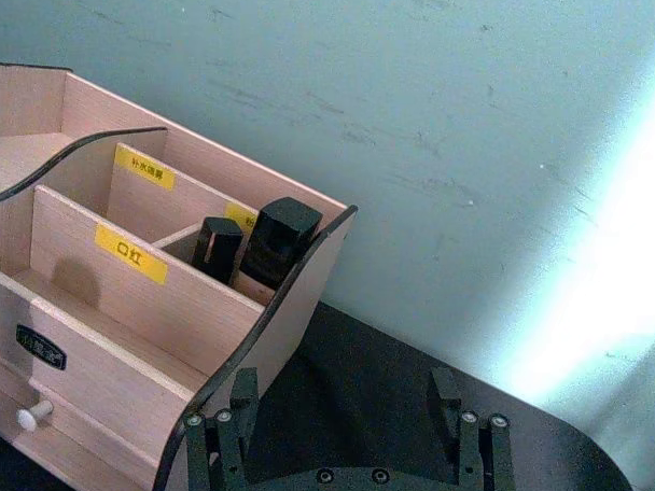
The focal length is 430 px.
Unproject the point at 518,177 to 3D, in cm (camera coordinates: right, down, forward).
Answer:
(16.1, -5.8, 35.6)

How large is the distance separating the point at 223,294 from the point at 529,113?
277 mm

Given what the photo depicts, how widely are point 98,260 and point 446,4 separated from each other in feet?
1.019

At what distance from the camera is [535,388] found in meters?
0.415

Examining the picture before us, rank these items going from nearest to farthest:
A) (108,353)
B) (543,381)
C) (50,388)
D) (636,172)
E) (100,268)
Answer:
(108,353) < (50,388) < (100,268) < (636,172) < (543,381)

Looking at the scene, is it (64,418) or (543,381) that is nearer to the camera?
(64,418)

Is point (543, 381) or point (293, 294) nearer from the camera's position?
point (293, 294)

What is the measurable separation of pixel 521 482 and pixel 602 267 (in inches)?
7.42

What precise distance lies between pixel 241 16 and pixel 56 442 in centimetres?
35.2

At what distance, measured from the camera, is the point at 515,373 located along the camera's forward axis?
1.365 feet

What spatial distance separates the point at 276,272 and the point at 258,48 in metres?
0.245

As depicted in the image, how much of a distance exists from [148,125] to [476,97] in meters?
0.267

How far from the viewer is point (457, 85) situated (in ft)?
1.134

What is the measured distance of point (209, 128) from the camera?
0.423 m

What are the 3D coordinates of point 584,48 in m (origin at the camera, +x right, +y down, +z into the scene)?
(0.190, -0.145, 0.312)

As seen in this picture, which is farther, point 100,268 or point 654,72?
point 654,72

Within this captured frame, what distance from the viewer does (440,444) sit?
323 mm

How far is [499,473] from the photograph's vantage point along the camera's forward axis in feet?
0.390

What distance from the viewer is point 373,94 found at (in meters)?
0.367

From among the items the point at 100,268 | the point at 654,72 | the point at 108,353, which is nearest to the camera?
the point at 108,353

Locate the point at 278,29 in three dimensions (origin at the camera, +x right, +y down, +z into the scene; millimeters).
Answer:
(-43, -190, 370)

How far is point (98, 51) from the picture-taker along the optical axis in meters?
0.429

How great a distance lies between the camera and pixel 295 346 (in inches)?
13.54
